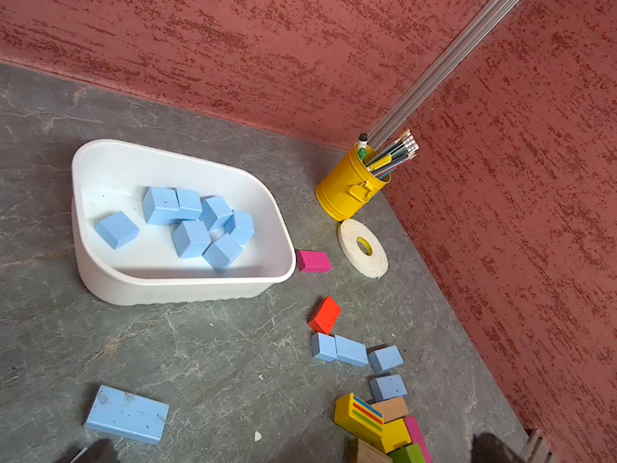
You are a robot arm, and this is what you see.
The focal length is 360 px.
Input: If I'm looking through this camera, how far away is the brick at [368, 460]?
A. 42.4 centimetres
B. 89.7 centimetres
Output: A. 42.4 centimetres
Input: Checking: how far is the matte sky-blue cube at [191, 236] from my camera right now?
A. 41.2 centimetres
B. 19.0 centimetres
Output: A. 41.2 centimetres
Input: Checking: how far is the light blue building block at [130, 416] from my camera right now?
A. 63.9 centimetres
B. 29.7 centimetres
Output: B. 29.7 centimetres
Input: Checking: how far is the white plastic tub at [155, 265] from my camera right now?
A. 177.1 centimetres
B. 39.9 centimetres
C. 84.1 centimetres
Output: B. 39.9 centimetres
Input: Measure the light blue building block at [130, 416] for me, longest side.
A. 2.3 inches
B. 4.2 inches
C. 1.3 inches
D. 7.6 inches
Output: A. 2.3 inches
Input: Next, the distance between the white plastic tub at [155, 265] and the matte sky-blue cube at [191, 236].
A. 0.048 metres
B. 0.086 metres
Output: A. 0.048 metres
